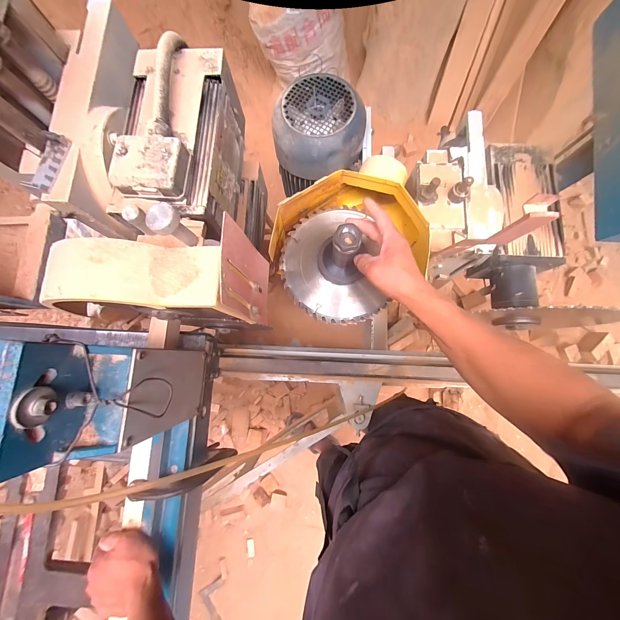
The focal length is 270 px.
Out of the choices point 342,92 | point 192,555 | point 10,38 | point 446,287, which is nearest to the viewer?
point 10,38

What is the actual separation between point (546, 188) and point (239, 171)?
632 millimetres

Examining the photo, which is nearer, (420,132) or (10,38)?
(10,38)

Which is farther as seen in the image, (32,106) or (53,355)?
(32,106)

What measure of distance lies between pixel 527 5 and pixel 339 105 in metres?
1.220

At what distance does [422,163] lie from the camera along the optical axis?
56.2 centimetres

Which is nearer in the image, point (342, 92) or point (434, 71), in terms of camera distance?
point (342, 92)

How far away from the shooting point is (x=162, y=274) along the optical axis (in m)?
0.275

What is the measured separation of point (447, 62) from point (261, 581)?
8.233 feet

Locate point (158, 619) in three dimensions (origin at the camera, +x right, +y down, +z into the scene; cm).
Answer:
(-19.6, 40.0, 34.7)

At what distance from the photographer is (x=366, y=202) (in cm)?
40.8

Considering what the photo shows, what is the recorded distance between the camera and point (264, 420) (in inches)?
50.68

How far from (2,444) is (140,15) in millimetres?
2362

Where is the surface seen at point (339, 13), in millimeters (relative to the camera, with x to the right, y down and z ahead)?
(130, -1298, 1174)

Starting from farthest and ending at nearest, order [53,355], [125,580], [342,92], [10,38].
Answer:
1. [342,92]
2. [125,580]
3. [10,38]
4. [53,355]

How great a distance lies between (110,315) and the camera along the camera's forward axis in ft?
3.906

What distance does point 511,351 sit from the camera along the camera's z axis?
307 mm

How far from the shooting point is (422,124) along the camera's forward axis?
1.417 metres

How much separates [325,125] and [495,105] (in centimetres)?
118.1

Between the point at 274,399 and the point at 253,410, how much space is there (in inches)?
5.42

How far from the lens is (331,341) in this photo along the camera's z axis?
105.4 cm

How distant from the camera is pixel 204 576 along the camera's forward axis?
3.958ft

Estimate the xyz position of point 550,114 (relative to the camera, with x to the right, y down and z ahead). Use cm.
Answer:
(107.4, -87.3, 119.8)
